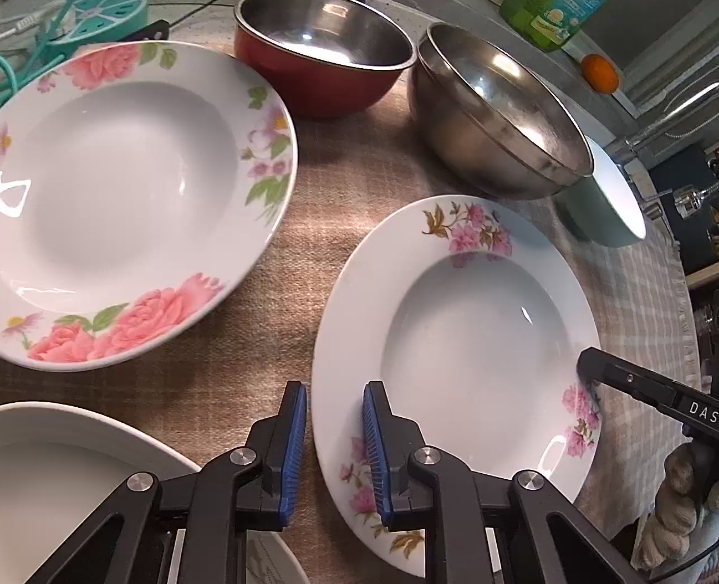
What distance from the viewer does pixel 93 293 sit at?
109mm

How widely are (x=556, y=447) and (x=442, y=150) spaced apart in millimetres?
198

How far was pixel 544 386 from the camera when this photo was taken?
0.617 feet

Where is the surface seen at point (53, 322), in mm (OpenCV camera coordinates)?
(-113, 10, 88)

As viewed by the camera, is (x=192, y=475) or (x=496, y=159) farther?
(x=496, y=159)

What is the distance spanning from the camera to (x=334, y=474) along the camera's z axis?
0.11 m

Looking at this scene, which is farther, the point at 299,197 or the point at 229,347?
the point at 299,197

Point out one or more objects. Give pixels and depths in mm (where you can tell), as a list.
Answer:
- red bowl [325,73]: 142 mm
- steel bowl [496,117]: 146 mm
- oval dish [47,516]
- rose plate [120,200]: 131 mm
- soup plate [458,333]: 175 mm

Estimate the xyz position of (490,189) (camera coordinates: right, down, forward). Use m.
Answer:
(0.084, -0.066, 0.201)

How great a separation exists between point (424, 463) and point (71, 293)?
14.9 cm

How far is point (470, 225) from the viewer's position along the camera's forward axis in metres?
0.18

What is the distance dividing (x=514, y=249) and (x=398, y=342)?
96mm

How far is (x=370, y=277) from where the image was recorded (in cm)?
14.3

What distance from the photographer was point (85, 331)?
9.1cm

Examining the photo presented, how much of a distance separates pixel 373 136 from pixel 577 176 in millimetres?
131

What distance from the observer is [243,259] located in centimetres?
11.5

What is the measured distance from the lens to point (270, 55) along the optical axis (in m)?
0.14

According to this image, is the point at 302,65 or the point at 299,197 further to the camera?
the point at 299,197
